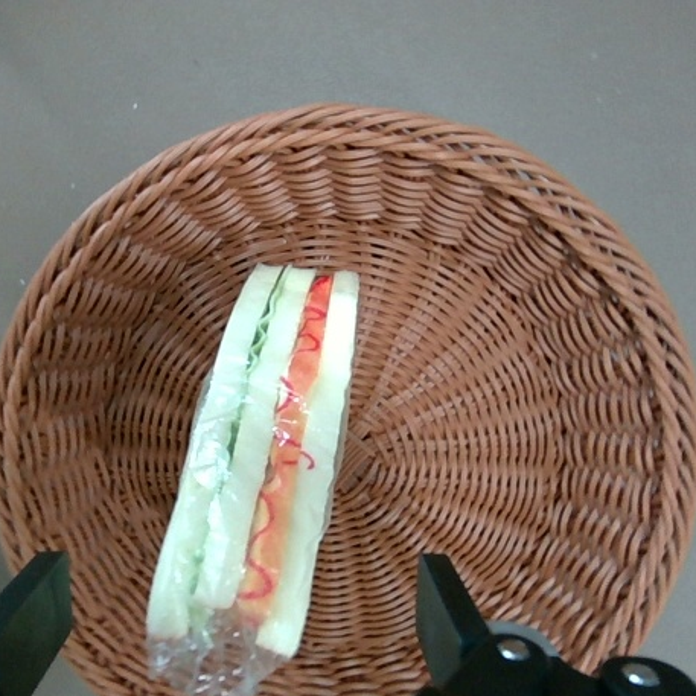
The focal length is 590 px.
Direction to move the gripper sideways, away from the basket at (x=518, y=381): left.
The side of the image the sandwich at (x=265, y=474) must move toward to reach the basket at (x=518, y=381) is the right.
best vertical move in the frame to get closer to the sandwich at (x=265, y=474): up
